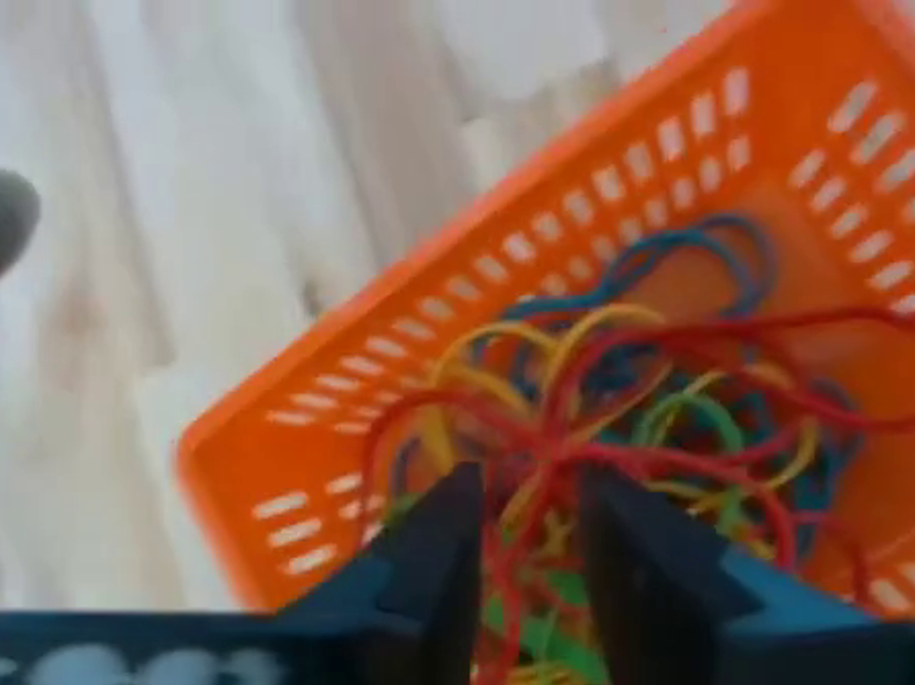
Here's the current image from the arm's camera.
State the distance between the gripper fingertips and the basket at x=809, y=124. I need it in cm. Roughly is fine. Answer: 9 centimeters
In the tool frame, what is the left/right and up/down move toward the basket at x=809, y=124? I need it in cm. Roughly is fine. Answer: right by 6 centimeters, then up by 6 centimeters
